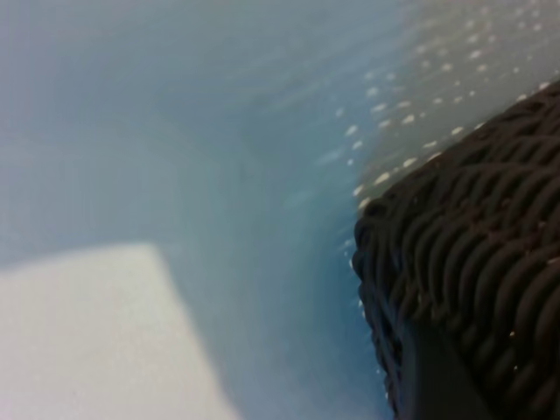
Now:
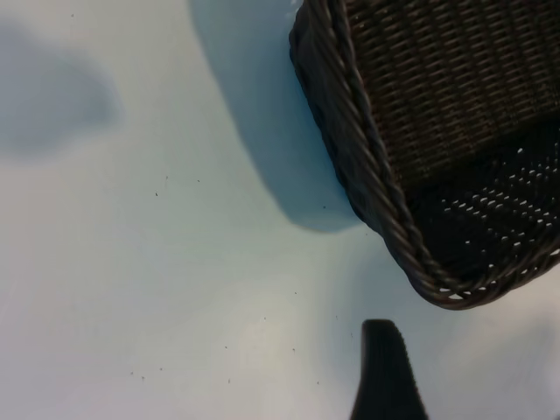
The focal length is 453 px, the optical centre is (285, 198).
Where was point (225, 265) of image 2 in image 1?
out of view
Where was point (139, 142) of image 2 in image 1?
out of view
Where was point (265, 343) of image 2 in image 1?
out of view
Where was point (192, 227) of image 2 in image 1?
out of view
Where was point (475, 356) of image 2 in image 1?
out of view
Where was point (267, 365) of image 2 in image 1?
out of view
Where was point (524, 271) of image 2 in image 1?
out of view
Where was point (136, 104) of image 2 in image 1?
out of view
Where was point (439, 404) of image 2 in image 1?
out of view
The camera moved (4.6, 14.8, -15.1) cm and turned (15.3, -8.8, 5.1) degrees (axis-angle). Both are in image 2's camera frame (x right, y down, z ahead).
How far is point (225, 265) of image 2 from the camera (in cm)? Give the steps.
In image 1: out of view, so can't triangulate
Depth by eye ≈ 25.3 cm
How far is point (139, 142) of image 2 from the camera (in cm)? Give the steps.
In image 1: out of view, so can't triangulate
Depth by eye ≈ 23.0 cm
